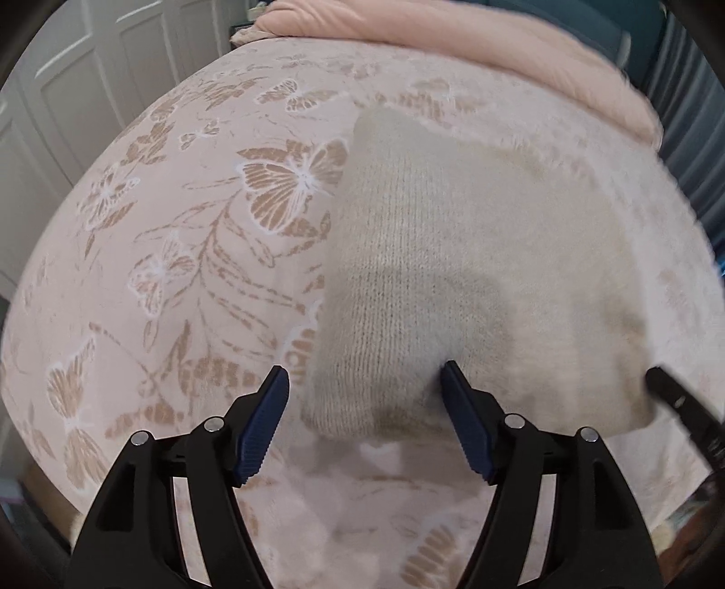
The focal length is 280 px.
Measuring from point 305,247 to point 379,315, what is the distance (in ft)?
0.331

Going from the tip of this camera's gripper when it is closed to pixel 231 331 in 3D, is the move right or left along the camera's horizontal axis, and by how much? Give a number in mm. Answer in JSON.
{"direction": "left", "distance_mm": 81}

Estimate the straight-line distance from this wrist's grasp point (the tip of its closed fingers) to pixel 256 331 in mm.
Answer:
73

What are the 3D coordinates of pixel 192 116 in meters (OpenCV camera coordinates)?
(-0.238, -0.251, 0.278)

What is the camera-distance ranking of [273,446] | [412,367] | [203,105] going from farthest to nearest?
[203,105]
[273,446]
[412,367]

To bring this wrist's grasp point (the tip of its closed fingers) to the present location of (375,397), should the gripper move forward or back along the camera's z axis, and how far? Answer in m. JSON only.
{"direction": "back", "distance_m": 0.023}

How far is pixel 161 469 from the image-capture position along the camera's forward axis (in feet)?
0.177

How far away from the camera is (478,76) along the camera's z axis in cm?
44.7

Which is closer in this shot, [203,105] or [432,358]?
[432,358]

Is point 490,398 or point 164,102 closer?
point 490,398

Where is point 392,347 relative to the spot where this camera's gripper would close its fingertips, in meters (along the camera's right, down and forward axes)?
(0.013, -0.014, -0.021)

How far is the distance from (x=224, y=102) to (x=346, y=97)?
179 mm

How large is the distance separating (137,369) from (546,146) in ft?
1.814

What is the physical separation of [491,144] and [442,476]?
35.1 centimetres

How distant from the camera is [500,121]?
0.331 meters

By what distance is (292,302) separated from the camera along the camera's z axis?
0.174 meters

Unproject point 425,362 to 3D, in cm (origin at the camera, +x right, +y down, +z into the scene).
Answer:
(2.6, 2.8, 11.1)

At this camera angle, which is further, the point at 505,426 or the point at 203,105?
the point at 203,105

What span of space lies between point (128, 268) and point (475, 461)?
0.261m

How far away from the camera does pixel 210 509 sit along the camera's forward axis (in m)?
0.040

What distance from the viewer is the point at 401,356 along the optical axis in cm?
10.9

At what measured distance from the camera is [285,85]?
0.325 m

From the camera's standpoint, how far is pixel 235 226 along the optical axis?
0.196 meters

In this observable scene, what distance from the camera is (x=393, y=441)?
0.139 metres

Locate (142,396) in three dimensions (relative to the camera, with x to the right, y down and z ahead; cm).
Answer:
(-14.3, 6.7, 13.2)

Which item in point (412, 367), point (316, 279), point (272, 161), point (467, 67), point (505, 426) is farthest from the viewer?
point (467, 67)

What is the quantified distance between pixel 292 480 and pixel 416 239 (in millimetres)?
145
